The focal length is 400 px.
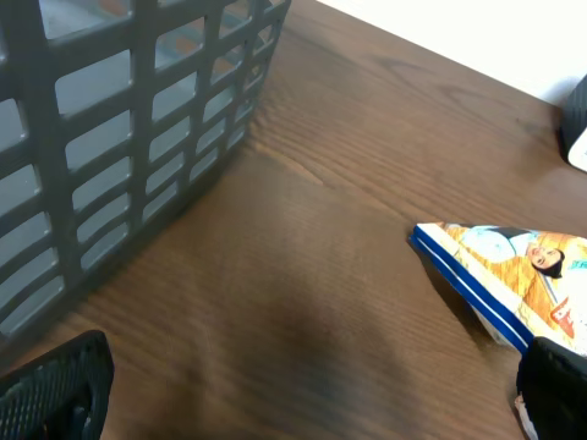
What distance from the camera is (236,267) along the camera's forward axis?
253 mm

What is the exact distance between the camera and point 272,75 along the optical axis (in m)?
0.40

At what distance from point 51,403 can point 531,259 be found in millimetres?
221

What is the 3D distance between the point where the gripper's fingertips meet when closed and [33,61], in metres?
0.10

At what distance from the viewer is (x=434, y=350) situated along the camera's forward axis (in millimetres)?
246

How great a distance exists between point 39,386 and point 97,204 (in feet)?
0.35

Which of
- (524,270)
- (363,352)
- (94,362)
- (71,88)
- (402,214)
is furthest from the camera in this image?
(402,214)

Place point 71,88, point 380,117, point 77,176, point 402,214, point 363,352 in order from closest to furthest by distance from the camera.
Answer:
point 77,176 → point 363,352 → point 71,88 → point 402,214 → point 380,117

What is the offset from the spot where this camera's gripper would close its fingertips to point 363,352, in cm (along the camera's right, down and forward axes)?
(3.5, 4.5, 13.9)

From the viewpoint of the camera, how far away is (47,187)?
13.0cm

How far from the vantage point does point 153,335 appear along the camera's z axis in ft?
0.71

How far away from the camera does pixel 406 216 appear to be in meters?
0.32

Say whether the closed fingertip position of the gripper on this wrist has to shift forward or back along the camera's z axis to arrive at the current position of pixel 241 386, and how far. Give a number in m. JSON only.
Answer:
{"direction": "forward", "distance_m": 0.113}

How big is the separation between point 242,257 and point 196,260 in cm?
2.9

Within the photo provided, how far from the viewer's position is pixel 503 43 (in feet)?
1.64

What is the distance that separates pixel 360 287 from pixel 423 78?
330 millimetres

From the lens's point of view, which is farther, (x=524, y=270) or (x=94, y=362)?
(x=524, y=270)

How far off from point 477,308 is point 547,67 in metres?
0.44

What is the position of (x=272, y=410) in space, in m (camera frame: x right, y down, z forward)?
(-0.011, 0.097, 0.204)

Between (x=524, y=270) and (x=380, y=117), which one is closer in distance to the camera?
(x=524, y=270)

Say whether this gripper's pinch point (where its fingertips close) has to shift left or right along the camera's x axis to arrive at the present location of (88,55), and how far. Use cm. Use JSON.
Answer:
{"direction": "left", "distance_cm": 6.2}

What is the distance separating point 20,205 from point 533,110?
568mm

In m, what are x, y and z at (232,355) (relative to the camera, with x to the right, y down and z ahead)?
(-0.032, 0.073, 0.217)

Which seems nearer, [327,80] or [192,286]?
[192,286]

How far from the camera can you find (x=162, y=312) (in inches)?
8.83

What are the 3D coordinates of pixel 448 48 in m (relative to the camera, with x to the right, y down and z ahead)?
(0.213, -0.236, 0.528)

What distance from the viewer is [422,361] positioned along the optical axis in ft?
0.79
